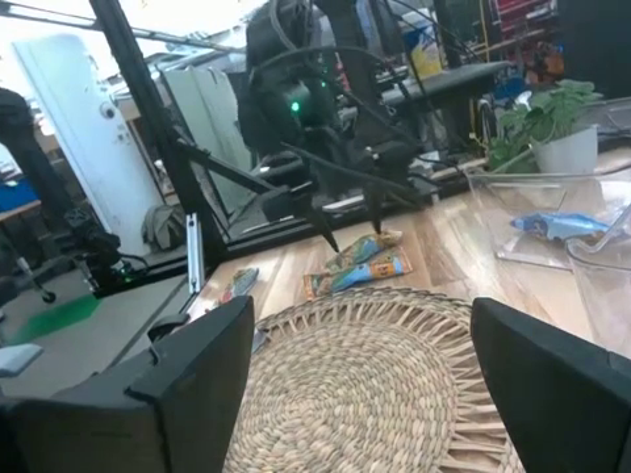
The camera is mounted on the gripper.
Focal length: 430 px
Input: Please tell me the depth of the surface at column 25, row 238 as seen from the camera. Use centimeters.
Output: About 379.1 centimeters
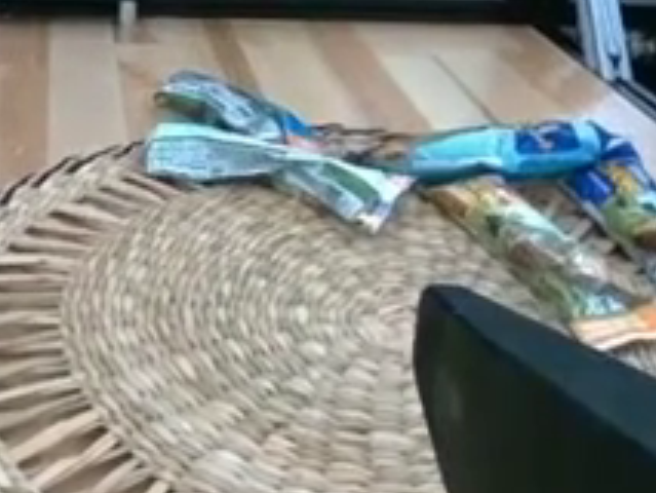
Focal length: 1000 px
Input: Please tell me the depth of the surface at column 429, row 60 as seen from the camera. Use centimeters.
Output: About 69.8 centimeters
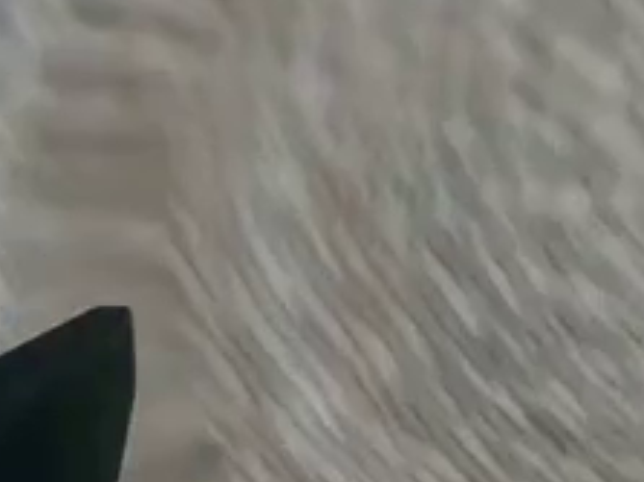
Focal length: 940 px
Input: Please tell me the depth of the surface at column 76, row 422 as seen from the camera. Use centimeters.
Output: About 9.0 centimeters
